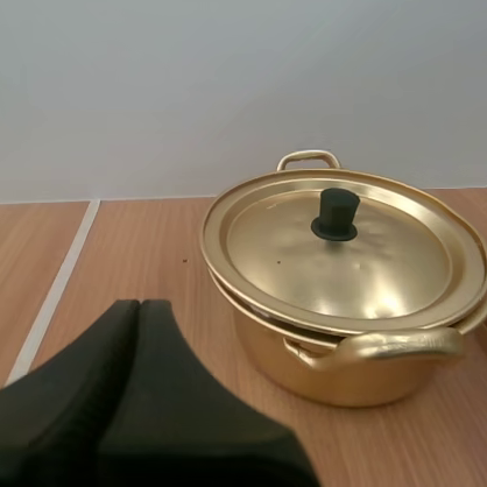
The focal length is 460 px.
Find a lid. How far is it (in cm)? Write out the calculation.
Position in the image: (333, 251)
Edge pixels: (215, 200), (473, 307)
Apparent size = √((473 − 215)² + (307 − 200)²) = 279 px
Real size ≈ 16.8 cm
Distance from the camera = focal length × real size / apparent size = 460 × 16.8 / 279 = 27.7 cm
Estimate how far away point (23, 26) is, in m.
0.419
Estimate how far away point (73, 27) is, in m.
0.418
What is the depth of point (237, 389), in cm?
27.6
